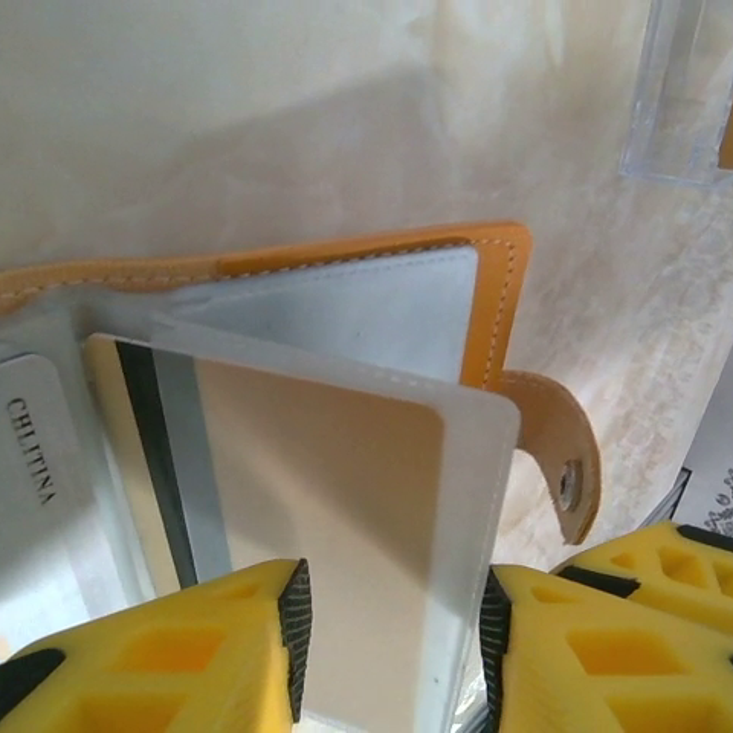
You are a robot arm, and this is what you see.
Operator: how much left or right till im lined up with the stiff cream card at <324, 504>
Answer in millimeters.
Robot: left: 11
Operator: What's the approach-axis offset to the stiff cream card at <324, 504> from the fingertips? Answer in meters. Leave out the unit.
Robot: 0.006
